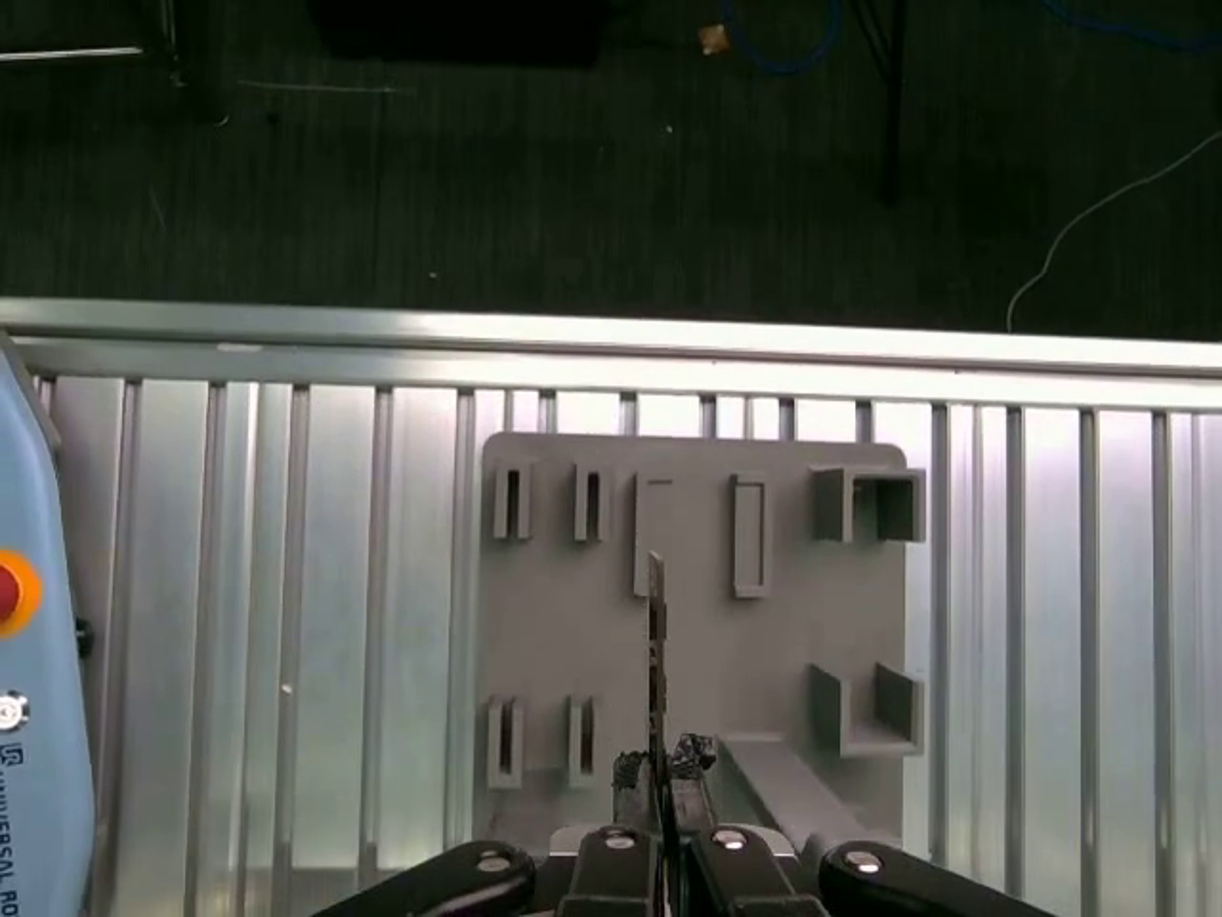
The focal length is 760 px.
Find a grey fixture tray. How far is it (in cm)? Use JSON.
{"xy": [778, 535], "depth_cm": 36.6}
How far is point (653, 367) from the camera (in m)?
0.374
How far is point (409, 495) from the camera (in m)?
0.363
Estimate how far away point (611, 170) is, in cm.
119.1
